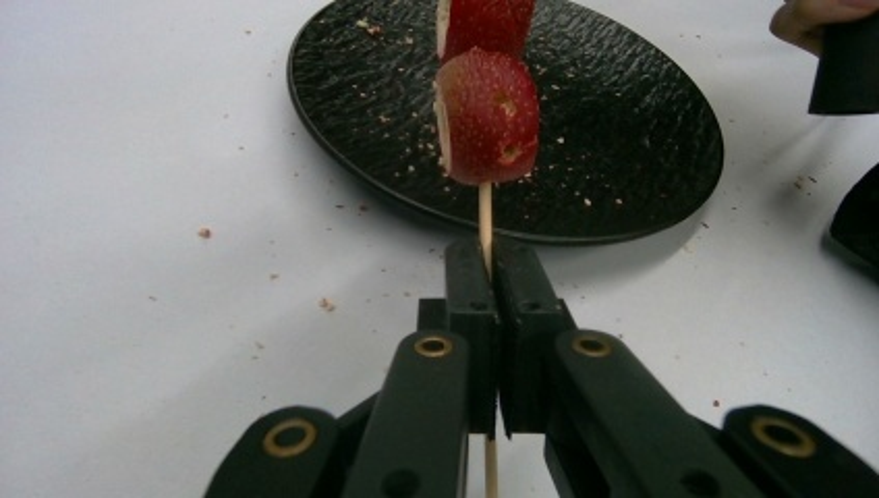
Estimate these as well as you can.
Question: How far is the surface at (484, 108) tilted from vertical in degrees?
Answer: 47

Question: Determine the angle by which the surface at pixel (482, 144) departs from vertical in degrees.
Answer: 23

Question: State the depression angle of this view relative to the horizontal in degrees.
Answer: 52

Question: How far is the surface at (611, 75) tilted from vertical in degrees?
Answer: 76

